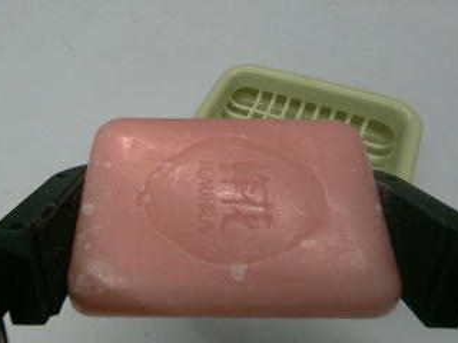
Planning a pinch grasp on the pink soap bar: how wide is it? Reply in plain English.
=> The physical width of the pink soap bar comes out to 0.047 m.
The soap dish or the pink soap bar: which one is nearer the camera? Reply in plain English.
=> Checking the soap dish against the pink soap bar, the one with less depth is the pink soap bar.
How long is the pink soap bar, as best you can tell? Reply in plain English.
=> The actual length of the pink soap bar is close to 0.071 m.
